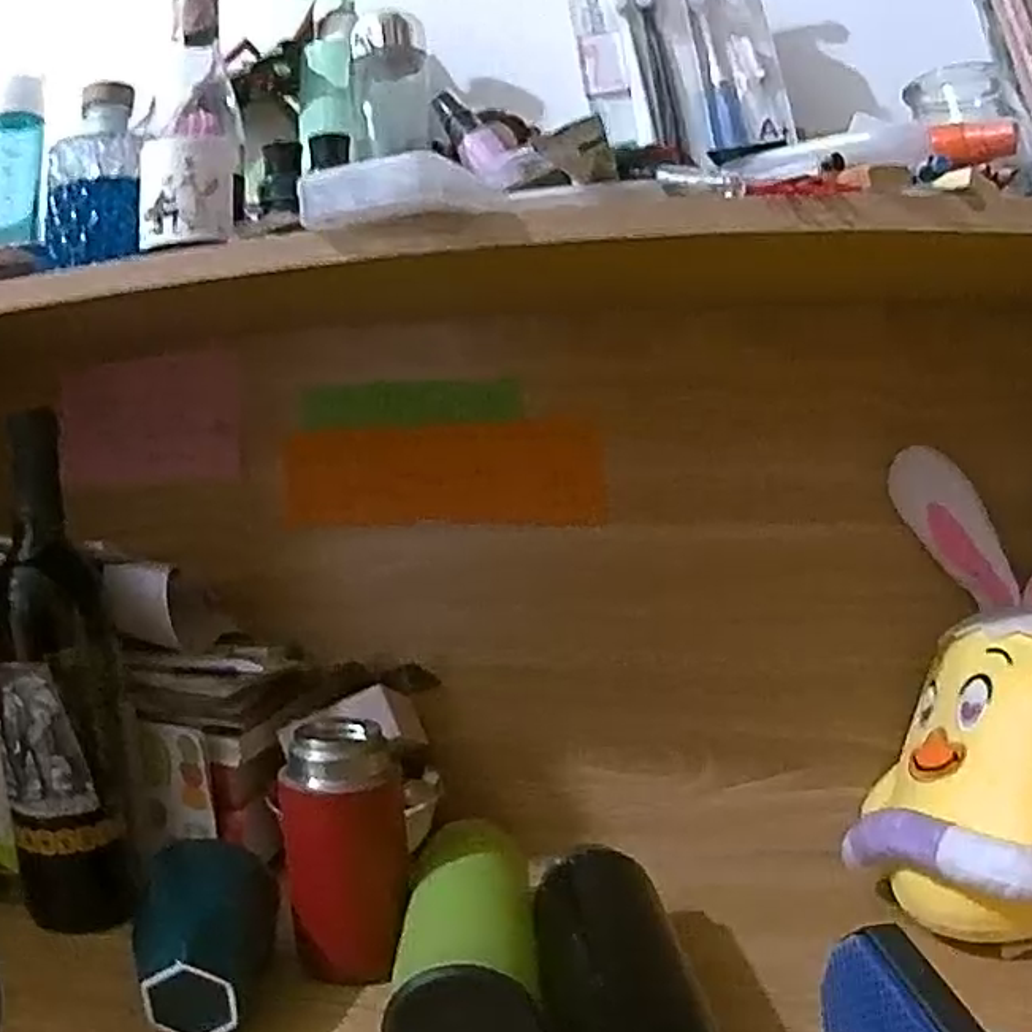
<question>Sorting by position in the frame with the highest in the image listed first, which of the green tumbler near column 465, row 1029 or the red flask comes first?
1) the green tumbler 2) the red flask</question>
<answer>2) the red flask</answer>
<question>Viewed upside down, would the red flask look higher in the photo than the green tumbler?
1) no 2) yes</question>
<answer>1) no</answer>
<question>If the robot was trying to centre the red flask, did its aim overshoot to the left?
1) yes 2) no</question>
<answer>2) no</answer>
